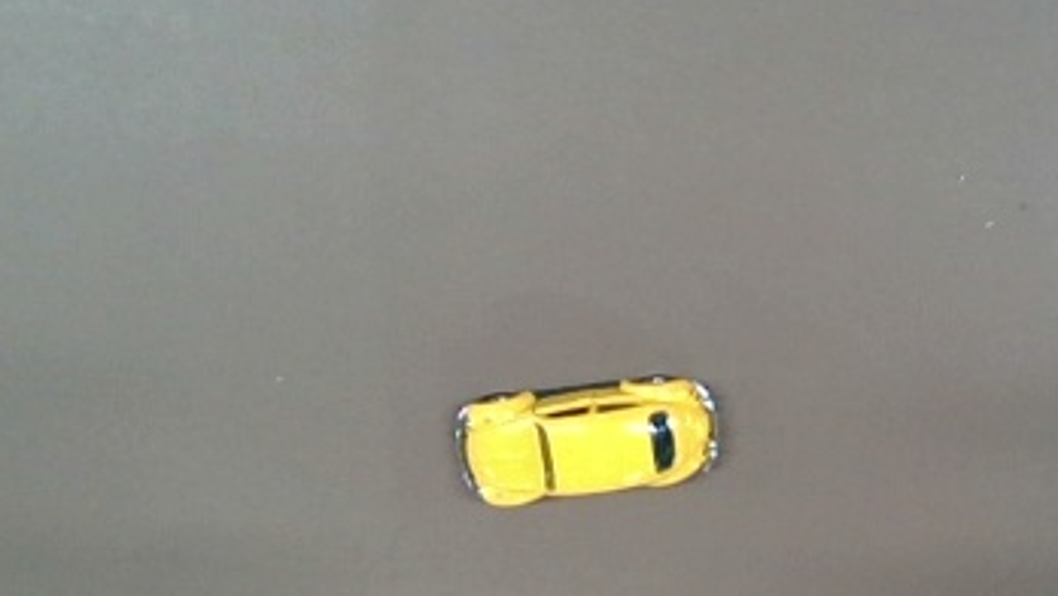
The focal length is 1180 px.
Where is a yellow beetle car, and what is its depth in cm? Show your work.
Position in the image: (618, 433)
Edges: (459, 456), (715, 424)
Size in the image = √((715 − 459)² + (456 − 424)²) = 258 px
Actual size ≈ 11.1 cm
Depth = focal length × actual size ÷ size in the image = 1180 × 11.1 ÷ 258 = 50.8 cm
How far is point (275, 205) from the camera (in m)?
0.502
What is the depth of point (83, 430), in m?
0.523
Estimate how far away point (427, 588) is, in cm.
54.3
